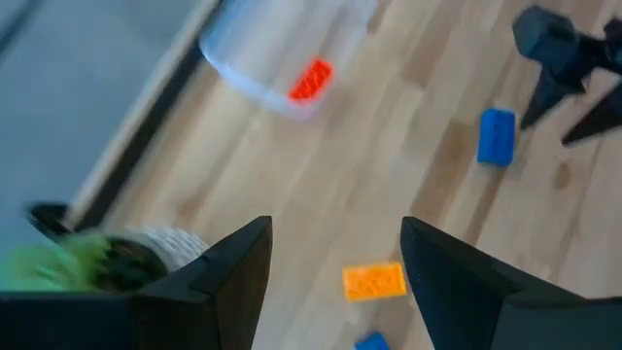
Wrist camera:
1. If the orange three-stud block @ x=372, y=281 were packed so it is in the same image column as the small blue block @ x=498, y=126, would that mean pushing it right?
yes
2. If a zoomed-in crop is centered on the small blue block @ x=498, y=126 and I want it on the orange three-stud block @ x=372, y=281 instead, which way do I slide the crop, right or left?
left
